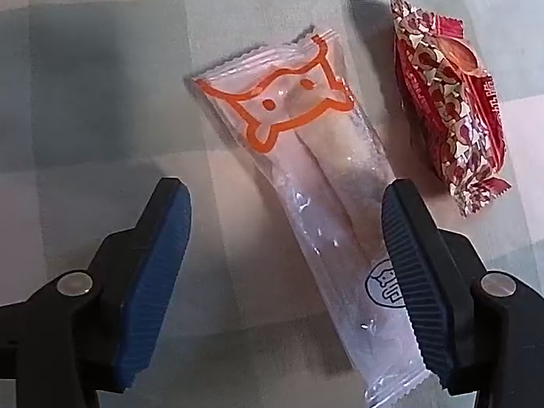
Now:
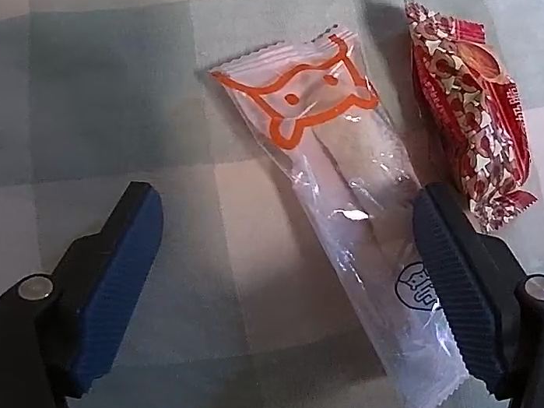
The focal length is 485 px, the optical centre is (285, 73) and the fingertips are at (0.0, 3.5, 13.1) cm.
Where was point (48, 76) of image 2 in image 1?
[50, 67]
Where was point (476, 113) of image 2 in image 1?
[456, 103]
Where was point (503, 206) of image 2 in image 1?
[479, 192]
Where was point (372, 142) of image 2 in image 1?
[348, 141]
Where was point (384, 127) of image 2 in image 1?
[361, 127]
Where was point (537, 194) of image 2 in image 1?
[511, 181]
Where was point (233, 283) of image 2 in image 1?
[227, 268]
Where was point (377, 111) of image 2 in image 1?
[354, 112]
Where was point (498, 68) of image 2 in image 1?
[476, 62]
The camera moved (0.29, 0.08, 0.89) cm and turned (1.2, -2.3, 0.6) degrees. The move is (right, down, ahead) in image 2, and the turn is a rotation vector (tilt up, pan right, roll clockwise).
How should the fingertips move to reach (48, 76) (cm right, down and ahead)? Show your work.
In image 1: (50, 67)
Lens distortion: large, but it has little effect on this depth
Corrected for the turn = (50, 67) rotated by (-1.2, 2.3, -0.6) degrees = (74, 79)
Disparity in x = 74 - 48 = 26 px
Pixels from centre = 74 - 285 = -211 px
Depth = (focal length * move right - pixels from centre * move ahead) / disparity = (485 * 0.29 - (-211) * 0.89) / 26 = (140.65 - (-187.79)) / 26 = 328.44 / 26 = 12.6 cm
Right of the camera ~ -6.7 cm
Down from the camera ~ 0.1 cm
From the fingertips = (right, down, depth) - fingertips = (-6.7, 0.1, 12.6) - (0.0, 3.5, 13.1) = (-6.7, -3.4, -0.5) cm
Between the fingers? no
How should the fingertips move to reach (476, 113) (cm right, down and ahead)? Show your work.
In image 1: (456, 103)
Lens distortion: too large to triangulate
Estimated depth ~ 12.8 cm
Right of the camera ~ 5.4 cm
Down from the camera ~ 1.1 cm
From the fingertips = (right, down, depth) - fingertips = (5.4, 1.1, 12.8) - (0.0, 3.5, 13.1) = (5.4, -2.4, -0.3) cm
Between the fingers? no
